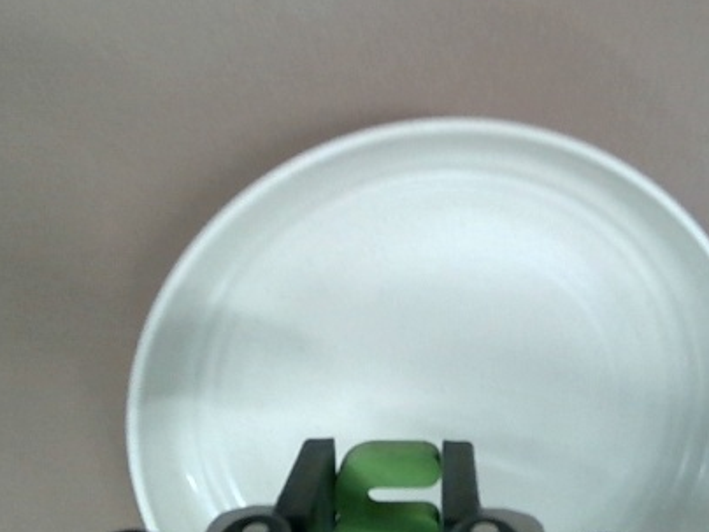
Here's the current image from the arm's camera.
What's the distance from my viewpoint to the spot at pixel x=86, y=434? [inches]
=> approx. 9.8 inches
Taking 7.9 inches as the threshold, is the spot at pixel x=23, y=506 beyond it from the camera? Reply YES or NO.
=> YES
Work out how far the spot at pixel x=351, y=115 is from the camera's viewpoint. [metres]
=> approx. 0.218 metres
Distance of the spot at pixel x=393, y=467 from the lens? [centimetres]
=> approx. 15.3 centimetres
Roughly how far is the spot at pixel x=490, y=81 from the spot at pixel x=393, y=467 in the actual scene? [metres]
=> approx. 0.125 metres
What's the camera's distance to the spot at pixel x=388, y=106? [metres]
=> approx. 0.216 metres
